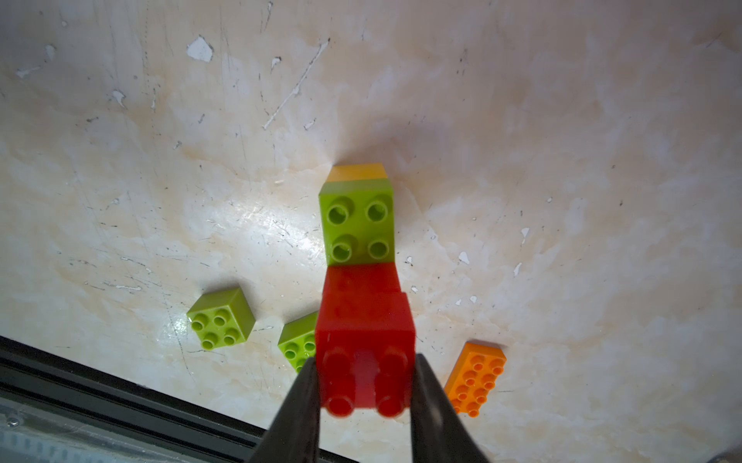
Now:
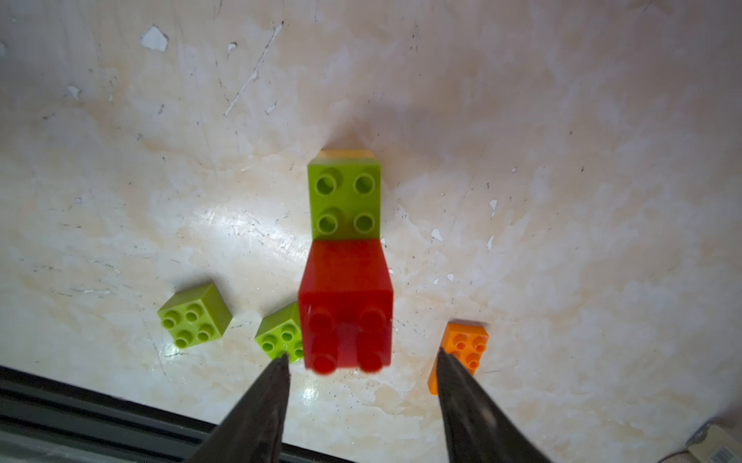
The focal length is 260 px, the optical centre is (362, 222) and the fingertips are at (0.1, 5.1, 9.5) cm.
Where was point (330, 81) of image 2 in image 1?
[372, 101]
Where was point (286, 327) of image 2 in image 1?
[308, 338]
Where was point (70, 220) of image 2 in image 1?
[106, 219]
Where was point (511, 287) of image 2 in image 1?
[533, 313]
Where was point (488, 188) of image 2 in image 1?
[521, 215]
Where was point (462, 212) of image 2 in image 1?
[492, 237]
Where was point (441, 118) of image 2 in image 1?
[480, 144]
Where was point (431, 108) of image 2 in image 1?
[471, 133]
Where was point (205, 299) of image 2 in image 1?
[233, 305]
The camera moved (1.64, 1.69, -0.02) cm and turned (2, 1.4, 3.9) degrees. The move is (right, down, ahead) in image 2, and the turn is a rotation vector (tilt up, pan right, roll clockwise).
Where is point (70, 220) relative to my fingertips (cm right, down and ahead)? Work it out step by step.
In image 1: (106, 219)
Lens distortion: small
Corrected for the turn = (106, 219) rotated by (-2, -1.4, -3.9) degrees = (94, 246)
Parallax in y = 246 - 220 = 26 px
Pixels from centre = 246 - 222 = 24 px
Depth = (focal length * move down - pixels from centre * move ahead) / parallax = (260 * 1.69 - 24 * (-0.02)) / 26 = (439.4 - (-0.48)) / 26 = 439.88 / 26 = 16.9 cm
Right of the camera = (x - centre x) * depth / focal length = (70 - 362) * 16.9 / 260 = -19.0 cm
Down from the camera = (y - centre y) * depth / focal length = (220 - 222) * 16.9 / 260 = -0.1 cm
Offset = (right, down, depth) - fingertips = (-19.0, -0.1, 16.9) - (0.1, 5.1, 9.5) = (-19.1, -5.2, 7.4) cm
Between the fingers? no
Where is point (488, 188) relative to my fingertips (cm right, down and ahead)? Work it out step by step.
In image 1: (521, 215)
Lens distortion: small
Corrected for the turn = (521, 215) rotated by (-2, -1.4, -3.9) degrees = (512, 214)
Parallax in y = 214 - 188 = 26 px
Pixels from centre = 214 - 222 = -8 px
Depth = (focal length * move down - pixels from centre * move ahead) / parallax = (260 * 1.69 - (-8) * (-0.02)) / 26 = (439.4 - 0.16) / 26 = 439.24 / 26 = 16.9 cm
Right of the camera = (x - centre x) * depth / focal length = (488 - 362) * 16.9 / 260 = 8.2 cm
Down from the camera = (y - centre y) * depth / focal length = (188 - 222) * 16.9 / 260 = -2.2 cm
Offset = (right, down, depth) - fingertips = (8.2, -2.2, 16.9) - (0.1, 5.1, 9.5) = (8.1, -7.3, 7.4) cm
Between the fingers? no
